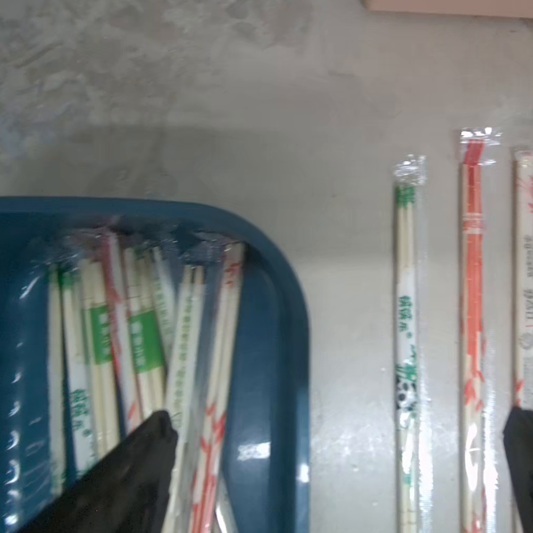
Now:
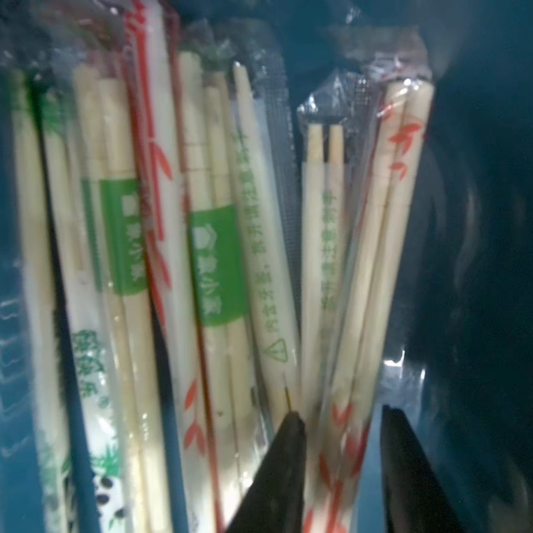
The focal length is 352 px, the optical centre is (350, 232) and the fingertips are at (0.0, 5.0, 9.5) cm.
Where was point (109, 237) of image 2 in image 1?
[92, 335]
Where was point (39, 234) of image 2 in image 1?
[57, 340]
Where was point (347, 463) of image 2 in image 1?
[214, 435]
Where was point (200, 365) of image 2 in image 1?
[137, 393]
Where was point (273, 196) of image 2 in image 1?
[173, 304]
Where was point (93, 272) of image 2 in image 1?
[84, 354]
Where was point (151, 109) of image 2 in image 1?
[112, 273]
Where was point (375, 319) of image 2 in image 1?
[225, 359]
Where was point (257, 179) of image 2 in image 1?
[165, 297]
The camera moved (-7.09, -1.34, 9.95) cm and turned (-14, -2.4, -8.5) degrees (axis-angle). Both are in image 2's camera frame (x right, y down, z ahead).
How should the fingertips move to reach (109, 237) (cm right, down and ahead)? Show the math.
Match in image 1: (92, 335)
Lens distortion: small, but non-square pixels can throw off triangulation
Depth ≈ 8.5 cm
Right of the camera = (x - centre x) × depth / focal length = (109 - 350) × 8.5 / 352 = -5.8 cm
Down from the camera = (y - centre y) × depth / focal length = (237 - 232) × 8.5 / 352 = 0.1 cm
From the fingertips = (right, down, depth) - fingertips = (-5.8, 0.1, 8.5) - (0.0, 5.0, 9.5) = (-5.8, -4.9, -1.0) cm
Would the fingertips close on that exact spot? no
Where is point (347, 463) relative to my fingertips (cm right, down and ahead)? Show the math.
Match in image 1: (214, 435)
Lens distortion: small
With the camera's turn undone = (214, 435) rotated by (14, 2.4, 8.5) degrees = (223, 313)
Shift in y = 313 - 463 = -150 px
Pixels from centre = 313 - 232 = 81 px
Depth = (focal length × move down - pixels from centre × move ahead) / shift = (352 × (-1.34) - 81 × 9.95) / (-150) = (-471.68 - 805.95) / (-150) = -1277.63 / (-150) = 8.5 cm
Right of the camera ≈ -0.1 cm
Down from the camera ≈ 5.3 cm
From the fingertips = (right, down, depth) - fingertips = (-0.1, 5.3, 8.5) - (0.0, 5.0, 9.5) = (-0.1, 0.3, -1.0) cm
Would the fingertips close on that exact spot? yes
